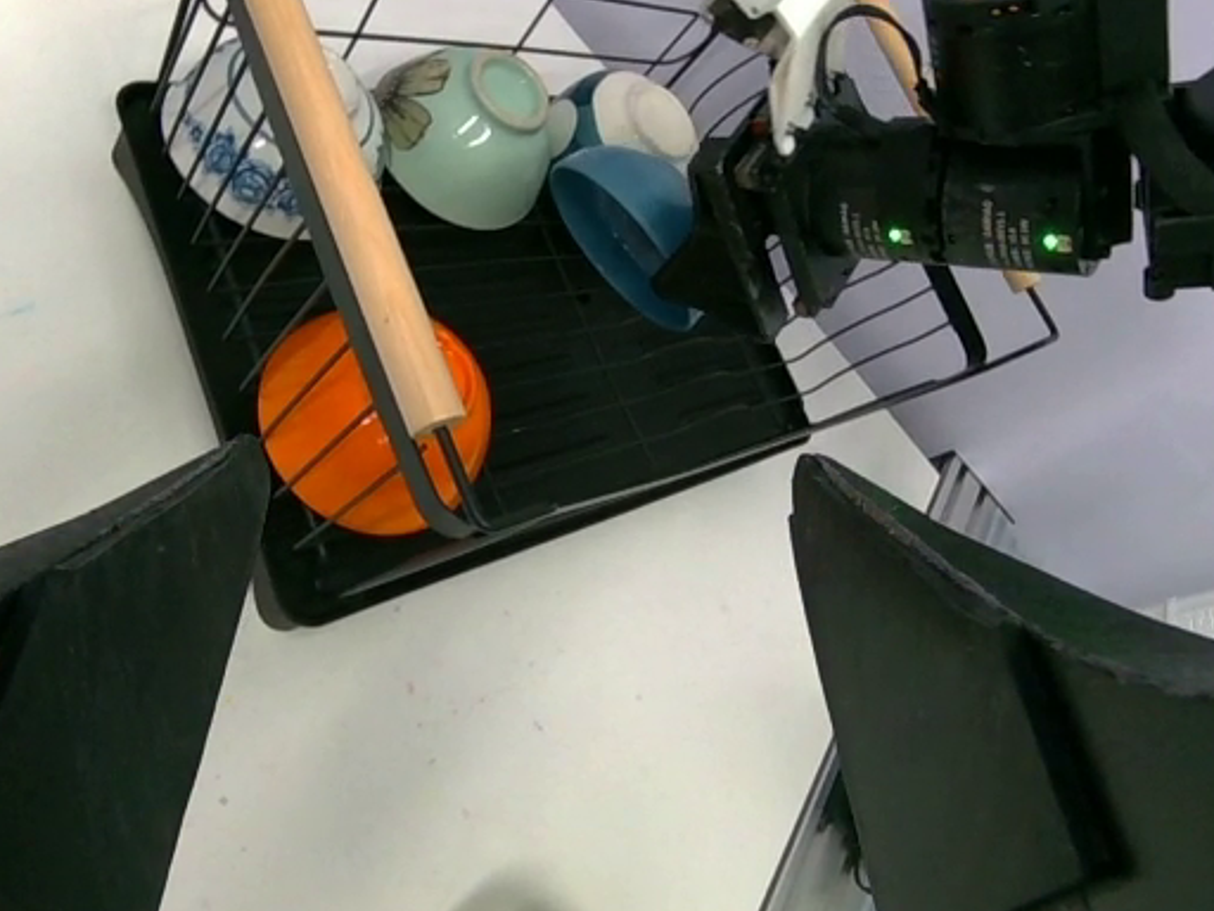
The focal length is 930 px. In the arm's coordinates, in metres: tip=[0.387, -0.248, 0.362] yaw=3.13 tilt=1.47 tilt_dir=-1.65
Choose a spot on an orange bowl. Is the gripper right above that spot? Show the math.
Orange bowl: pixel (333, 454)
Going straight down, the gripper lands at: (118, 761)
Gap right in the image ~ 0.044 m
Gap up in the image ~ 0.120 m
Image right, in the arm's axes = (cos(yaw), sin(yaw)) = (cos(3.13), sin(3.13)) = (-1.000, 0.012)
Image up, in the arm's axes = (-sin(yaw), cos(yaw)) = (-0.012, -1.000)
Move = gap right * image right + gap up * image up = 0.044 * (-1.000, 0.012) + 0.120 * (-0.012, -1.000) = (-0.045, -0.119) m
Goal = tip + move = (0.387, -0.248) + (-0.045, -0.119) = (0.342, -0.367) m
Length of the move = sqrt((-0.045)**2 + (-0.119)**2) = 0.127 m
Lined up (within 0.02 m)? 0.127 >= 0.02, so no
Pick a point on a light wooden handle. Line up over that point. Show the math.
Light wooden handle: pixel (363, 233)
Going straight down, the gripper lands at: (118, 761)
Gap right in the image ~ -0.001 m
Gap up in the image ~ 0.123 m
Image right, in the arm's axes = (cos(yaw), sin(yaw)) = (cos(3.13), sin(3.13)) = (-1.000, 0.012)
Image up, in the arm's axes = (-sin(yaw), cos(yaw)) = (-0.012, -1.000)
Move = gap right * image right + gap up * image up = -0.001 * (-1.000, 0.012) + 0.123 * (-0.012, -1.000) = (0.000, -0.123) m
Goal = tip + move = (0.387, -0.248) + (0.000, -0.123) = (0.387, -0.371) m
Length of the move = sqrt(0.000**2 + (-0.123)**2) = 0.123 m
Lined up before the move (within 0.02 m)? 0.123 >= 0.02, so no
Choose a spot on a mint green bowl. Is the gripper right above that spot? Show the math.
Mint green bowl: pixel (463, 110)
Going straight down, the gripper lands at: (118, 761)
Gap right in the image ~ 0.078 m
Gap up in the image ~ 0.333 m
Image right, in the arm's axes = (cos(yaw), sin(yaw)) = (cos(3.13), sin(3.13)) = (-1.000, 0.012)
Image up, in the arm's axes = (-sin(yaw), cos(yaw)) = (-0.012, -1.000)
Move = gap right * image right + gap up * image up = 0.078 * (-1.000, 0.012) + 0.333 * (-0.012, -1.000) = (-0.082, -0.332) m
Goal = tip + move = (0.387, -0.248) + (-0.082, -0.332) = (0.305, -0.580) m
Length of the move = sqrt((-0.082)**2 + (-0.332)**2) = 0.342 m
Lined up (within 0.02 m)? 0.342 >= 0.02, so no
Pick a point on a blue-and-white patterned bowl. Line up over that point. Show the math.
Blue-and-white patterned bowl: pixel (231, 174)
Going straight down, the gripper lands at: (118, 761)
Gap right in the image ~ -0.029 m (measured parallel to the ground, though from here the point appears right of the landing spot)
Gap up in the image ~ 0.245 m
Image right, in the arm's axes = (cos(yaw), sin(yaw)) = (cos(3.13), sin(3.13)) = (-1.000, 0.012)
Image up, in the arm's axes = (-sin(yaw), cos(yaw)) = (-0.012, -1.000)
Move = gap right * image right + gap up * image up = -0.029 * (-1.000, 0.012) + 0.245 * (-0.012, -1.000) = (0.026, -0.245) m
Goal = tip + move = (0.387, -0.248) + (0.026, -0.245) = (0.413, -0.493) m
Length of the move = sqrt(0.026**2 + (-0.245)**2) = 0.246 m
Lined up before the move (within 0.02 m)? 0.246 >= 0.02, so no
